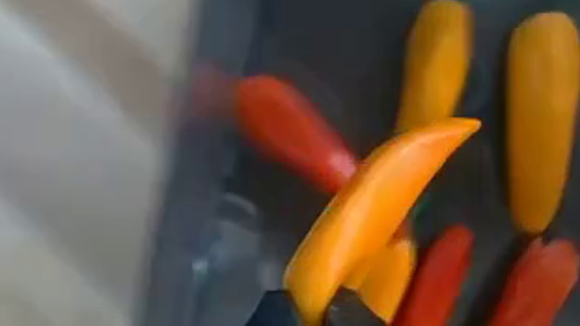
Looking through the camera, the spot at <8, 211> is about 170 mm away.
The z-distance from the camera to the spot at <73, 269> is 172 mm.
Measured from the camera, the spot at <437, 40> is 153 mm away.
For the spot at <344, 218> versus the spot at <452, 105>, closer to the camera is the spot at <344, 218>.
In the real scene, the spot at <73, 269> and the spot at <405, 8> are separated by 119 mm, point to point.
